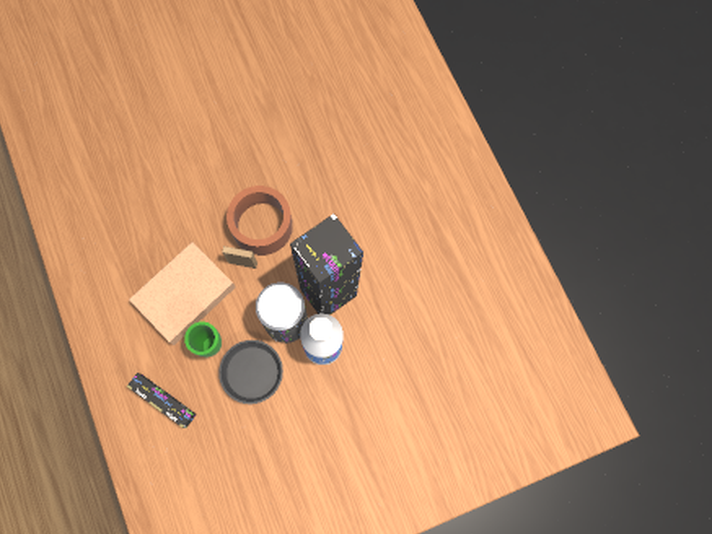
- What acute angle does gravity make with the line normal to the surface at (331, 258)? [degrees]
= 0
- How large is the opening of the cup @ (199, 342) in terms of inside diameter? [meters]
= 0.038
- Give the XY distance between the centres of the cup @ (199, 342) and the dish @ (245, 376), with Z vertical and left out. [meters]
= 0.076
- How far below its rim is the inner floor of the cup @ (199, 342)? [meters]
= 0.068
